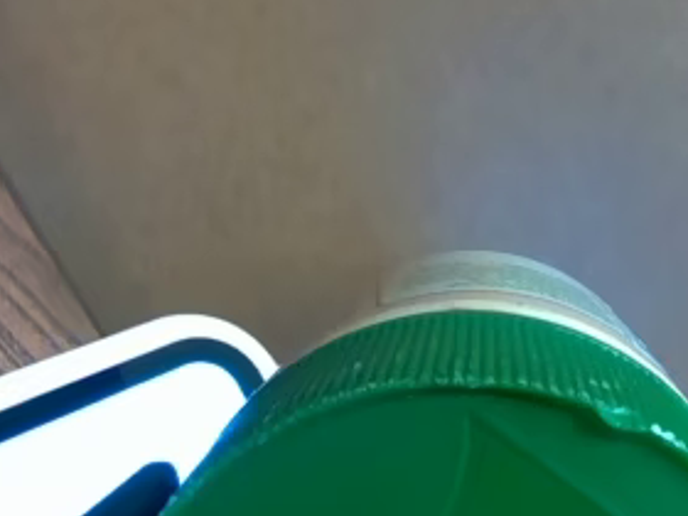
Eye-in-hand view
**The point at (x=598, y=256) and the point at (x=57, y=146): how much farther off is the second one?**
Relative to the camera, the point at (x=57, y=146) is deeper than the point at (x=598, y=256) by 10.0 centimeters.

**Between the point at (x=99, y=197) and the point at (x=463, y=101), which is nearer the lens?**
When the point at (x=463, y=101) and the point at (x=99, y=197) are compared by distance to the camera, the closer is the point at (x=463, y=101).

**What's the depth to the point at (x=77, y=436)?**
As far as I can tell, the point at (x=77, y=436) is 18.2 centimeters from the camera.

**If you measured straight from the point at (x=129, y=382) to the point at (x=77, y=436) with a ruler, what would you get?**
The real-world distance between the point at (x=129, y=382) and the point at (x=77, y=436) is approximately 1.6 centimeters.

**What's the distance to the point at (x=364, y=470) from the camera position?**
The depth of the point at (x=364, y=470) is 6.9 centimeters.

